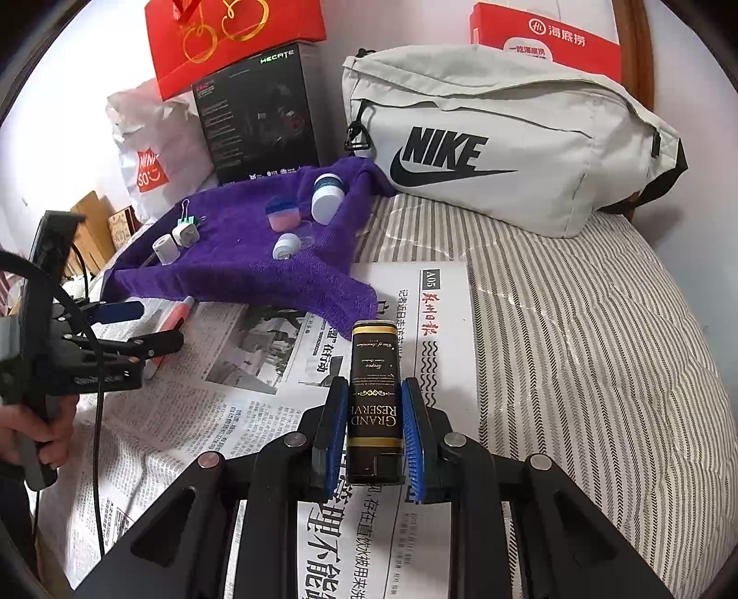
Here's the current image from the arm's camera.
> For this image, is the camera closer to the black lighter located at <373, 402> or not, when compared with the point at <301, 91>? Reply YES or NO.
YES
